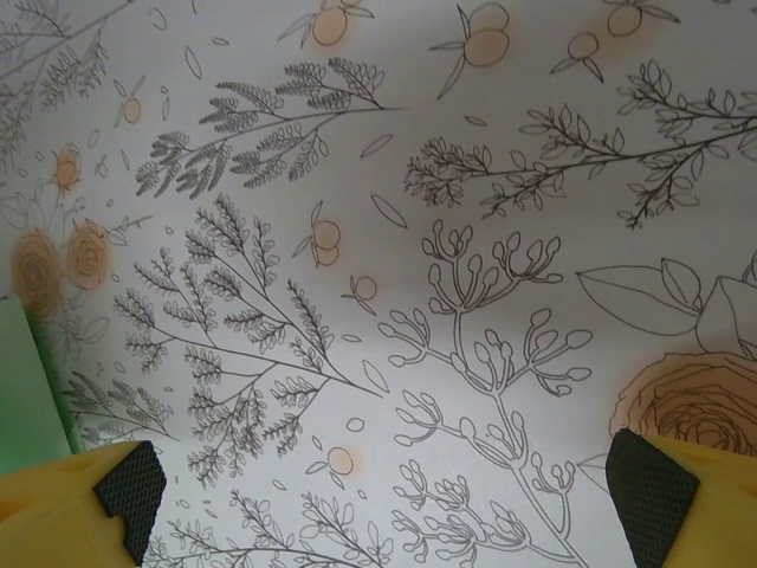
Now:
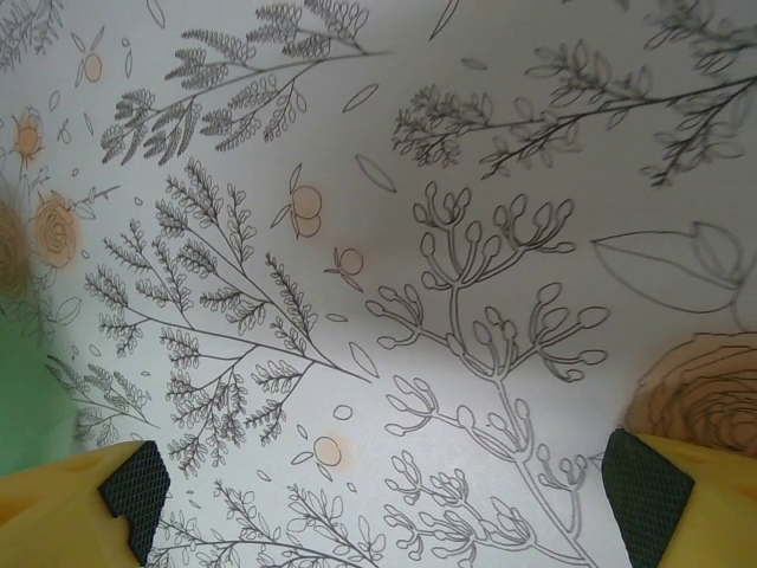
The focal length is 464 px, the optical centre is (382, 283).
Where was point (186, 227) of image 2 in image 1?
[213, 255]
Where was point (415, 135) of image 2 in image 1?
[425, 179]
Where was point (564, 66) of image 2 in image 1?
[552, 126]
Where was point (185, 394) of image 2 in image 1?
[206, 408]
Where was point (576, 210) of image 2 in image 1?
[563, 246]
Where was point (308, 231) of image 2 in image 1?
[327, 260]
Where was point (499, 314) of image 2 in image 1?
[497, 335]
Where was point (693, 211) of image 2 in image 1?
[661, 249]
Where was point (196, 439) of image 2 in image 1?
[215, 451]
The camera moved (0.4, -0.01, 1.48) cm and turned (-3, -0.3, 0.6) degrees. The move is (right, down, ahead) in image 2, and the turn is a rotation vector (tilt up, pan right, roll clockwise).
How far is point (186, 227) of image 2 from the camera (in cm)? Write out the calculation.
In image 1: (213, 255)
Lens distortion: small
With the camera's turn undone = (213, 255) rotated by (3, 0.3, -0.6) degrees = (215, 232)
Disparity in x = 215 − 186 = 29 px
Pixels from centre = 215 − 382 = -167 px
Depth = (focal length × move right − pixels from centre × move ahead) ÷ disparity = (464 × 0.4 − (-167) × 1.48) ÷ 29 = (185.6 − (-247.16)) ÷ 29 = 432.76 ÷ 29 = 14.9 cm
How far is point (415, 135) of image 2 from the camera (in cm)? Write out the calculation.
In image 1: (425, 179)
Lens distortion: small
With the camera's turn undone = (425, 179) rotated by (3, 0.3, -0.6) degrees = (427, 153)
Disparity in y = 153 − 135 = 18 px
Pixels from centre = 153 − 283 = -130 px
Depth = (focal length × move down − pixels from centre × move ahead) ÷ disparity = (464 × (-0.01) − (-130) × 1.48) ÷ 18 = (-4.64 − (-192.4)) ÷ 18 = 187.76 ÷ 18 = 10.4 cm
